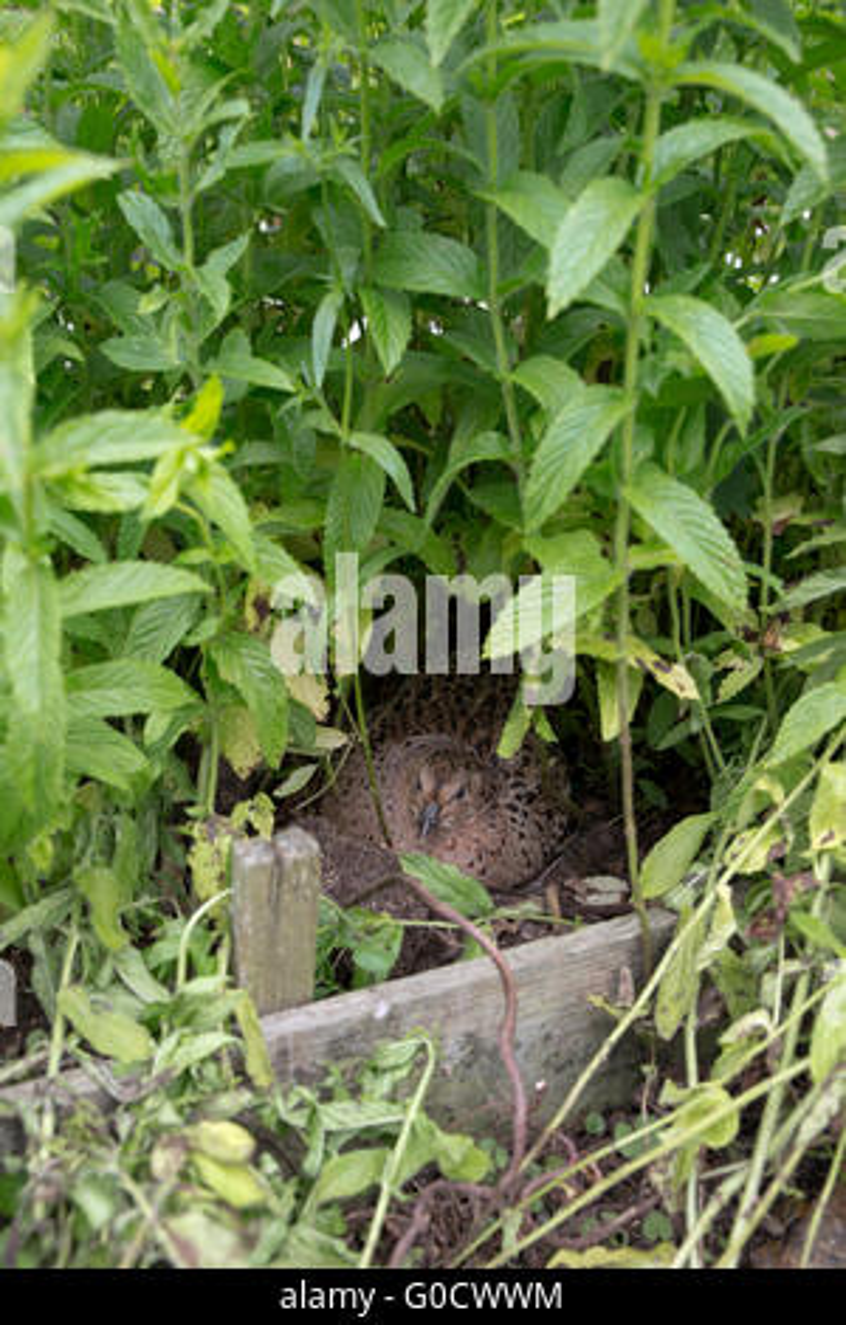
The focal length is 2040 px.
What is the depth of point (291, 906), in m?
1.39
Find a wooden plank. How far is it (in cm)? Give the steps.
Location: (480, 1019)
Opposite edges: (272, 1055), (638, 982)
Size in pixels = √((638 - 272)² + (1055 - 982)²) = 373 px
Real size ≈ 27.2 cm
Distance = focal length × real size / size in pixels = 2040 × 27.2 / 373 = 148.8 cm
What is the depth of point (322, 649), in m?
1.51
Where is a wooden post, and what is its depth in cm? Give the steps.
Location: (274, 917)
Opposite edges: (274, 1010), (277, 833)
Size in pixels = √((277 - 274)² + (1010 - 833)²) = 177 px
Real size ≈ 12.1 cm
Distance = focal length × real size / size in pixels = 2040 × 12.1 / 177 = 139.5 cm
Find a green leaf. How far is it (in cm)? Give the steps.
Location: (108, 441)
Opposite edges: (35, 455), (184, 429)
Size in pixels = √((184 - 35)² + (455 - 429)²) = 151 px
Real size ≈ 8.7 cm
Distance = focal length × real size / size in pixels = 2040 × 8.7 / 151 = 117.5 cm
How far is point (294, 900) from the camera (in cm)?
139.0
